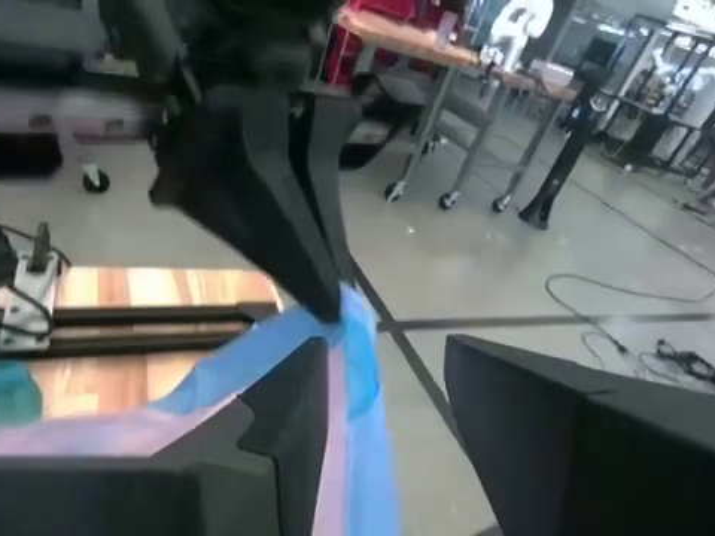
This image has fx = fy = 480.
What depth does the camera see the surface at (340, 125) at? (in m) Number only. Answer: 0.183
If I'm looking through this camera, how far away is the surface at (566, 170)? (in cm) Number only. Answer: 363.5
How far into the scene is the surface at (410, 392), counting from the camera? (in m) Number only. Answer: 1.853
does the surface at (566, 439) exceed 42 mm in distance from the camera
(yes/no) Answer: Yes.
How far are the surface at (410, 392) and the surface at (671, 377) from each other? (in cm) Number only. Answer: 158.1
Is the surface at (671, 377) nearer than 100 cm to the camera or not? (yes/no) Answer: No.
